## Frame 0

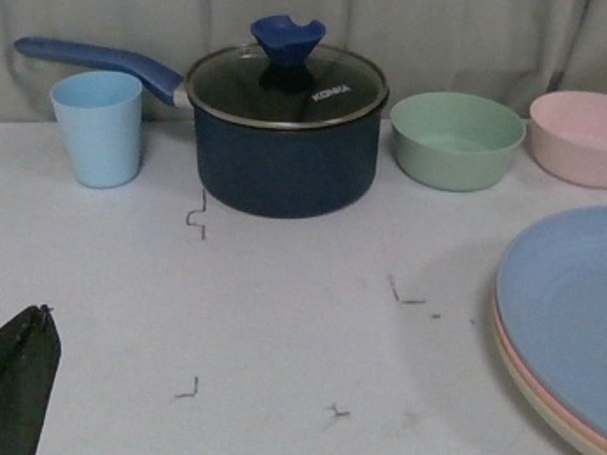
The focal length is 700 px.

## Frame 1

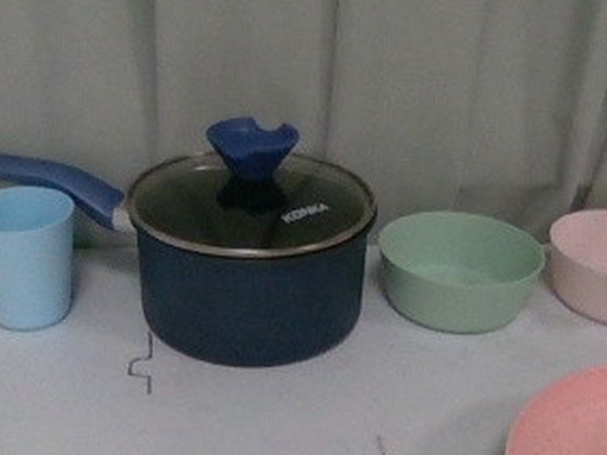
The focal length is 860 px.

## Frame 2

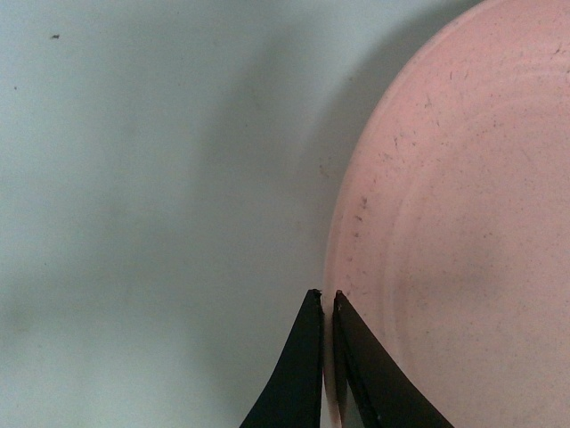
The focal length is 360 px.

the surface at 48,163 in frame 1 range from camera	62.4 centimetres
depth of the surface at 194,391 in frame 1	54.1 centimetres
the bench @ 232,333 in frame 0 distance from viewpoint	46.9 centimetres
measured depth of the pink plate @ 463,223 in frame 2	12.8 centimetres
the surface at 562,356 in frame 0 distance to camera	44.8 centimetres
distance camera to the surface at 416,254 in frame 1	68.7 centimetres
